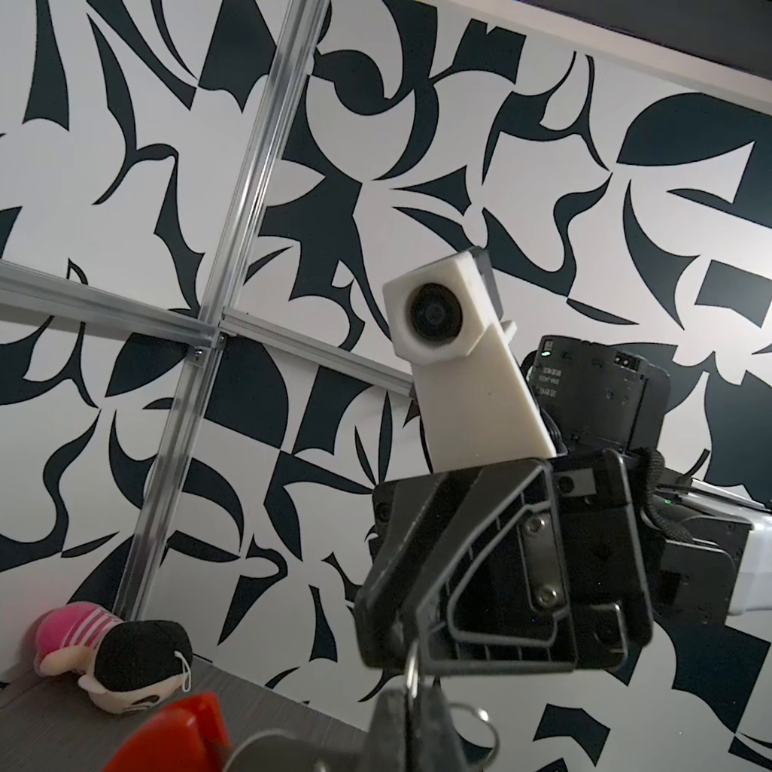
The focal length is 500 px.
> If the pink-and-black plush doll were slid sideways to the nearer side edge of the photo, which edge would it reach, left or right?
left
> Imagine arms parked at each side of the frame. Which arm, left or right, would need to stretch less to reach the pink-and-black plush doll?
left
